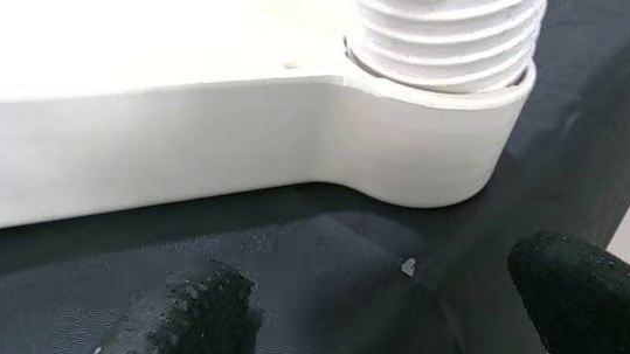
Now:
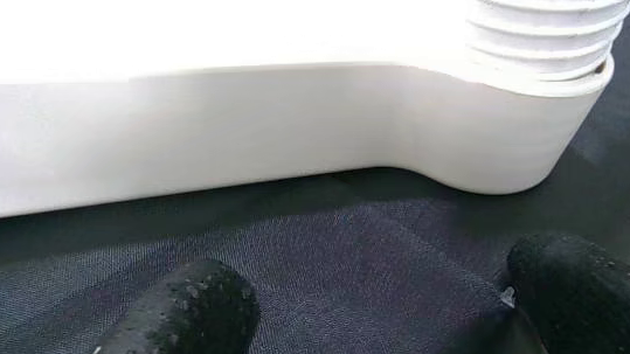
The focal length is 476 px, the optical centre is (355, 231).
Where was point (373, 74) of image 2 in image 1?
[288, 88]
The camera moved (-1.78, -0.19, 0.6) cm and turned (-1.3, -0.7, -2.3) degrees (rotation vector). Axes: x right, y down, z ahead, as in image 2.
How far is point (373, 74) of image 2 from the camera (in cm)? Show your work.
Match in image 1: (288, 88)
Lens distortion: small
With the camera's turn undone = (288, 88) rotated by (1.3, 0.7, 2.3) degrees = (299, 74)
Parallax in x = 299 - 373 = -74 px
Pixels from centre = 299 - 355 = -56 px
Depth = (focal length * move right - pixels from centre * move ahead) / parallax = (476 * (-1.78) - (-56) * 0.6) / (-74) = (-847.28 - (-33.6)) / (-74) = -813.68 / (-74) = 11.0 cm
